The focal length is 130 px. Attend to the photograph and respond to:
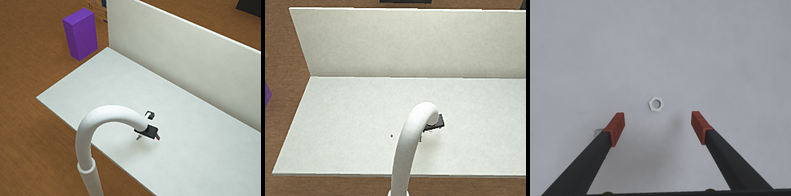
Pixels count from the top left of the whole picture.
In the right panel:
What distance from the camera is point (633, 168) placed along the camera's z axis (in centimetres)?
17.5

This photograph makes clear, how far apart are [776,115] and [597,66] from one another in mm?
314

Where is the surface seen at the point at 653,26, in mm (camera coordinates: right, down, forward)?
(-11, -107, 199)

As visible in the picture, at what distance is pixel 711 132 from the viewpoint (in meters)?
0.11

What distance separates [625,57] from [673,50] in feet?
0.24

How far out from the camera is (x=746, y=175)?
67 millimetres

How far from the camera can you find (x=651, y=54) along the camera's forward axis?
19.4 centimetres

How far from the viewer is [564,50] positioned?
16.7 centimetres

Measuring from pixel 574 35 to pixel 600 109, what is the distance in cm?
10.2

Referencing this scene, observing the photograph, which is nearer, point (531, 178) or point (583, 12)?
point (531, 178)

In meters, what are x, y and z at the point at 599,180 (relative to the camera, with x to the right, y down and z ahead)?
(-0.076, 0.103, 0.164)

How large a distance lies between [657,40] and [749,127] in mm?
210

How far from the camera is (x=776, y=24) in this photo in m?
0.26

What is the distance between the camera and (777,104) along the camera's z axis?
0.25 meters

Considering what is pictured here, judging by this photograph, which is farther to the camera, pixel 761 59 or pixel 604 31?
pixel 761 59

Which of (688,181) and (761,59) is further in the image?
(761,59)

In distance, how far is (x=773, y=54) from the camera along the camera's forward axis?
0.834 ft
